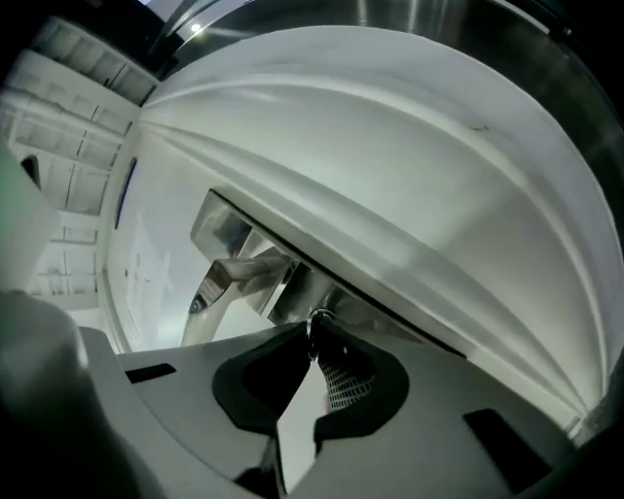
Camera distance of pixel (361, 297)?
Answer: Approx. 4.3 inches
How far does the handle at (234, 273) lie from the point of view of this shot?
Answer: Approx. 3.8 inches
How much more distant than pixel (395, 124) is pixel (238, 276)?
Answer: Approx. 1.6 inches
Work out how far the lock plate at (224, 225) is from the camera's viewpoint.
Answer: Approx. 5.9 inches
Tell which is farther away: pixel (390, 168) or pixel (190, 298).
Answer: Pixel (190, 298)
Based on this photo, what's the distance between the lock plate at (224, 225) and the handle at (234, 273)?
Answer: Approx. 3.1 inches
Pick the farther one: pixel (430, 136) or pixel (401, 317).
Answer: Pixel (401, 317)
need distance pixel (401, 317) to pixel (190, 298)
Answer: Approx. 10.0 inches
